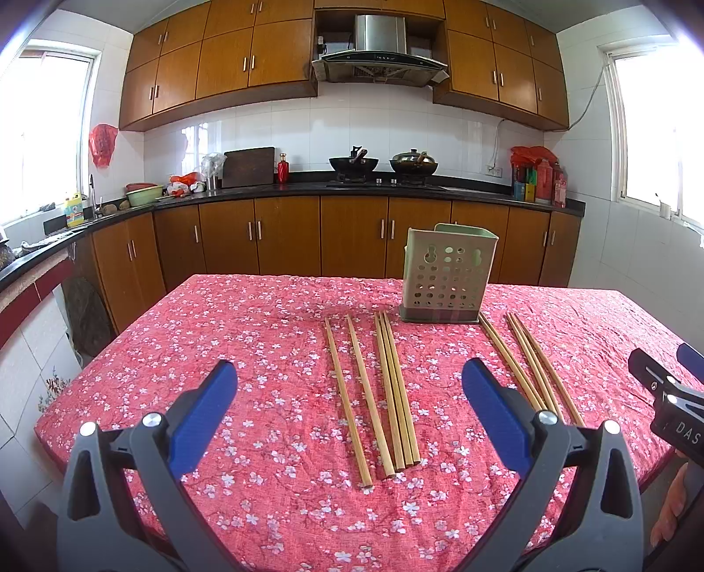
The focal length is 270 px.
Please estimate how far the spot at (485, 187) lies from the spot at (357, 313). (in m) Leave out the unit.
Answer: 2.01
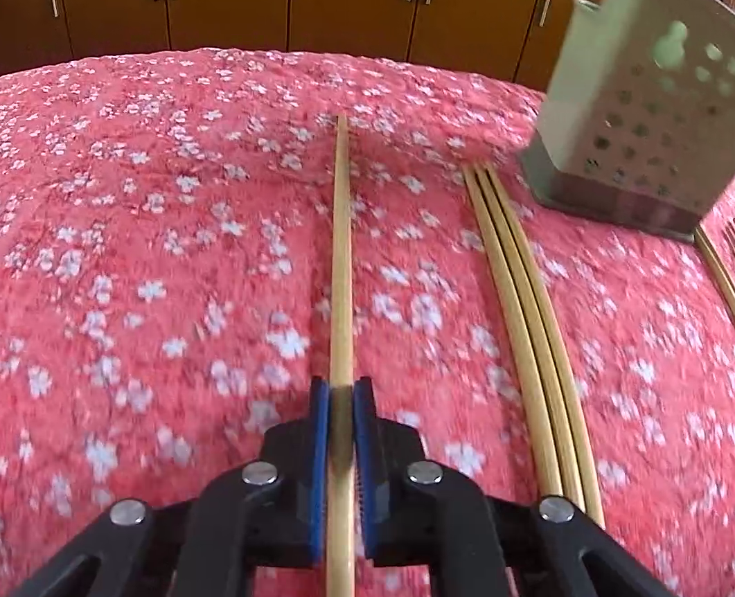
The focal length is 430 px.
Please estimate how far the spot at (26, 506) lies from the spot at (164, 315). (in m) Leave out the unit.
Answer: 0.08
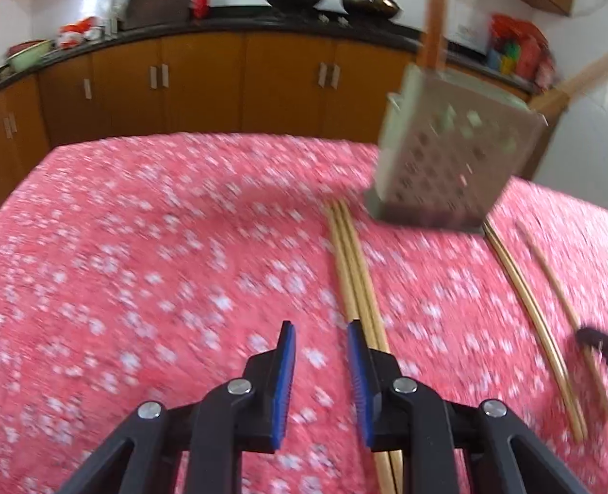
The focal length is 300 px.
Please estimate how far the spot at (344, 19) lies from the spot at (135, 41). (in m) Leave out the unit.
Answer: 0.96
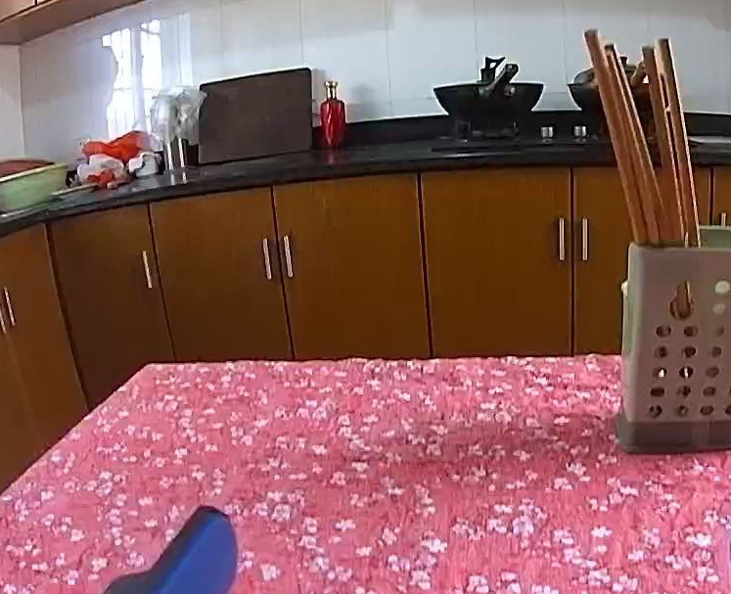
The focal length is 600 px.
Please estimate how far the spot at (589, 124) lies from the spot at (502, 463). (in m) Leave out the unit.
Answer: 1.45
